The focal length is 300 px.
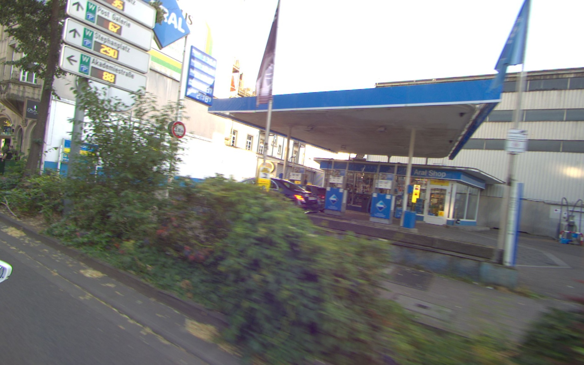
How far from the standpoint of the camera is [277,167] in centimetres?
3017

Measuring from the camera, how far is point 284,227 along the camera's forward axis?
3.19 metres

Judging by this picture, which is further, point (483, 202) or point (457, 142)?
point (483, 202)

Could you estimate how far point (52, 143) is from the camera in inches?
643

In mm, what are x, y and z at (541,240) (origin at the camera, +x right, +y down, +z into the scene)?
(14818, 2841, 17946)

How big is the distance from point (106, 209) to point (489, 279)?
6902 mm

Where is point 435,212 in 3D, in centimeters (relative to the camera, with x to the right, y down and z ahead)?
(972, 142, 2055)

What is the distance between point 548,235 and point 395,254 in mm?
20920

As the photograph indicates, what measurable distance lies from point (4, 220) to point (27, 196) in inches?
34.8

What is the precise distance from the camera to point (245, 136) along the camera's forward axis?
1446 inches

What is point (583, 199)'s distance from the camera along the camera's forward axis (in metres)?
19.8

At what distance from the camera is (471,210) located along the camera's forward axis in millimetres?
23462

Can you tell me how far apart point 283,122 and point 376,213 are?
5.77m

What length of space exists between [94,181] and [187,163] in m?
19.5

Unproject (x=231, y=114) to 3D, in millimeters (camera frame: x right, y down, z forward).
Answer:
(-2987, -3498, 14370)

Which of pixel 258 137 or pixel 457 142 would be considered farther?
pixel 258 137

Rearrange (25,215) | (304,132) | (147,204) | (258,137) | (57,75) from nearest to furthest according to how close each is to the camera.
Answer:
1. (147,204)
2. (25,215)
3. (57,75)
4. (304,132)
5. (258,137)

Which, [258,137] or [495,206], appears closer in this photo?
[495,206]

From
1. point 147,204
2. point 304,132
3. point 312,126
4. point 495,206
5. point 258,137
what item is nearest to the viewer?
point 147,204

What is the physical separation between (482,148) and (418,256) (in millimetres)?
20931

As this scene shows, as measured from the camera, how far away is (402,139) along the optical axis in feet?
47.0

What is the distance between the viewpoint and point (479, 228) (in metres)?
18.3

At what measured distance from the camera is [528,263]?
7.78 metres
